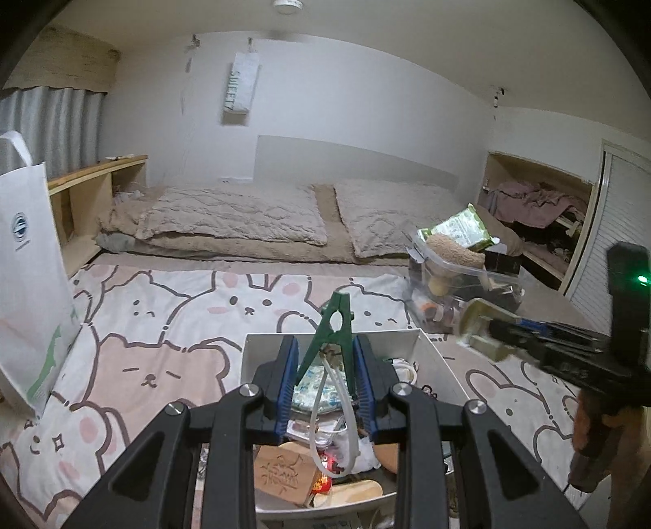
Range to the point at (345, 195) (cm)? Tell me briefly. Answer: 104.4 centimeters, roughly.
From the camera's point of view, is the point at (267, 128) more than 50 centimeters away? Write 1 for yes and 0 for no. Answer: 1
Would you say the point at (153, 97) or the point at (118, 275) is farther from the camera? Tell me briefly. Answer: Farther: the point at (153, 97)
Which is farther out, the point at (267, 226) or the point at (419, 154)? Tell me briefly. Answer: That would be the point at (419, 154).
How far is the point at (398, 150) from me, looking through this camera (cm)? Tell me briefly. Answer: The depth is 116.4 centimeters.
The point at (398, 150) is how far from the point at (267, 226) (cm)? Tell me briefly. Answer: Just about 85.3 centimeters.
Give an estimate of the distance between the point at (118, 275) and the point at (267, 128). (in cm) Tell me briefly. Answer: My estimate is 87.9 centimeters.
